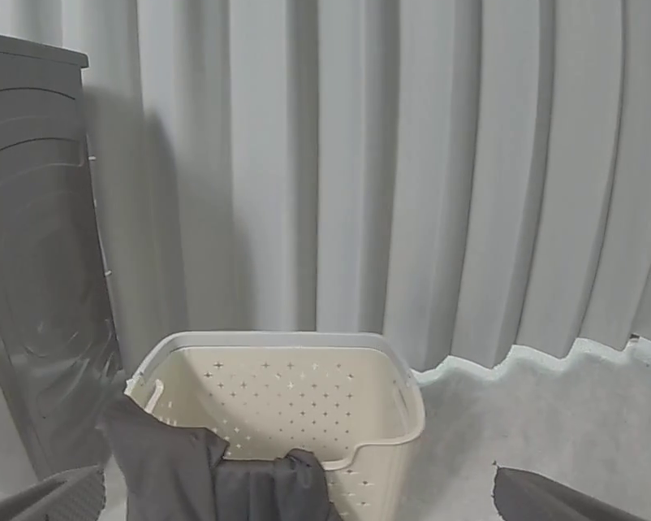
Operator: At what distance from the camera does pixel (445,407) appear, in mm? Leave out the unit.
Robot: 1032
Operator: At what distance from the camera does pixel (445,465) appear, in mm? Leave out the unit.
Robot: 846
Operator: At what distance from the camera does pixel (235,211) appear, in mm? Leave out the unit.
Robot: 1040
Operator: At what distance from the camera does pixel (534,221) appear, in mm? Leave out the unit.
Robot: 1039
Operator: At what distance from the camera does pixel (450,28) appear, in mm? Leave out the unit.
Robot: 847
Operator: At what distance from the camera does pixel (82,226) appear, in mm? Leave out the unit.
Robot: 734
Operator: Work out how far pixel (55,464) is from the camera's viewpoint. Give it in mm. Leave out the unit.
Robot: 592
